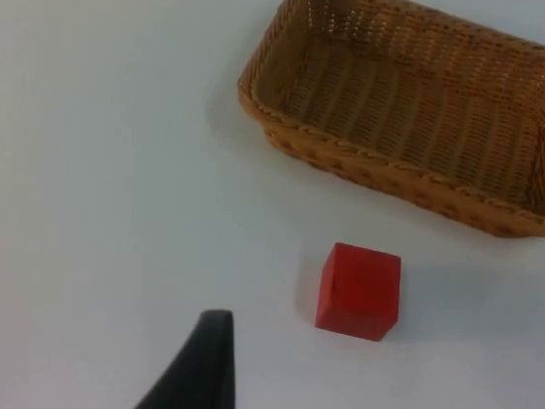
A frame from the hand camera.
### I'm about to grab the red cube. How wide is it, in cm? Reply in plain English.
Close to 5.8 cm.

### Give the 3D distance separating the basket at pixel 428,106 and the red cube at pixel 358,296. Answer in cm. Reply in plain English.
~23.2 cm

